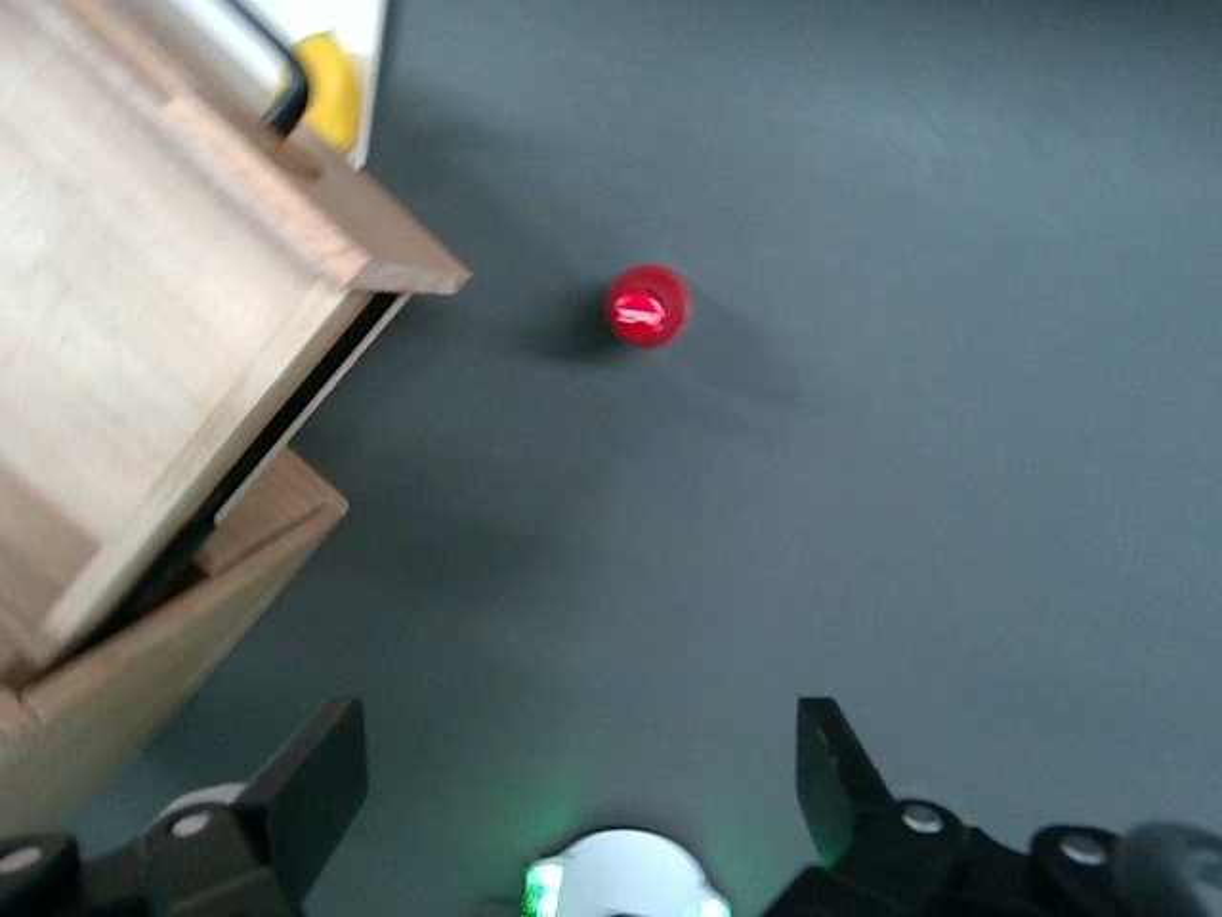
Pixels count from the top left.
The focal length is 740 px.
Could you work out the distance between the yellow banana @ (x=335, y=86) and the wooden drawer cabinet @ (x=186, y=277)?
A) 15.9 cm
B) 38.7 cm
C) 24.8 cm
C) 24.8 cm
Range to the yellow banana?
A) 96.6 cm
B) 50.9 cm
B) 50.9 cm
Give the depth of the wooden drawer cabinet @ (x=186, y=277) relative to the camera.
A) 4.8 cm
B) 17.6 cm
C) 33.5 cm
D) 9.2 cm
C) 33.5 cm
